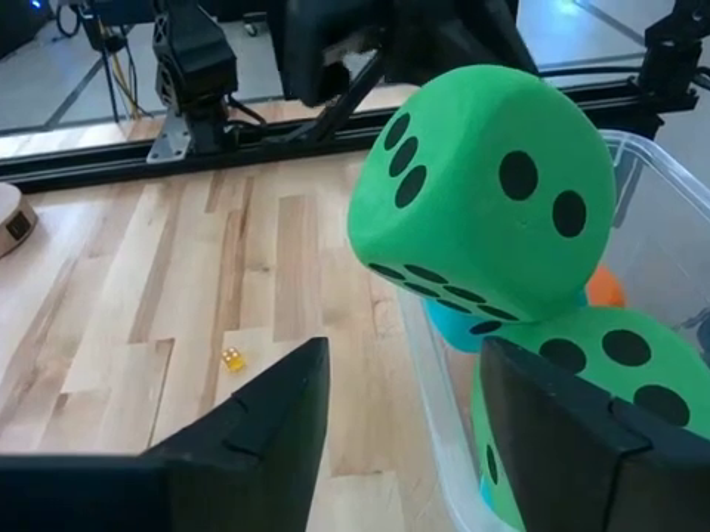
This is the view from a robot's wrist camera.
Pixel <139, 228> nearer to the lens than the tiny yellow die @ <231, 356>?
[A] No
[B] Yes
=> [A] No
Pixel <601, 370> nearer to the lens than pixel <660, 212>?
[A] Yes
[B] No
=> [A] Yes
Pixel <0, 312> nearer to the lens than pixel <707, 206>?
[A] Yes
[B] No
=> [B] No
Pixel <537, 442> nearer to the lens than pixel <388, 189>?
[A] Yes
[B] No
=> [A] Yes
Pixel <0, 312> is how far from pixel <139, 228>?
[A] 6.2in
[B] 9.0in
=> [A] 6.2in
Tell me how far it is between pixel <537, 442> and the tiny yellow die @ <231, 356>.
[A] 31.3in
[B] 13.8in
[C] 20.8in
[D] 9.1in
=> [B] 13.8in
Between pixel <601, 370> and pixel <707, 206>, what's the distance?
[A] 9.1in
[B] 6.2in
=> [B] 6.2in
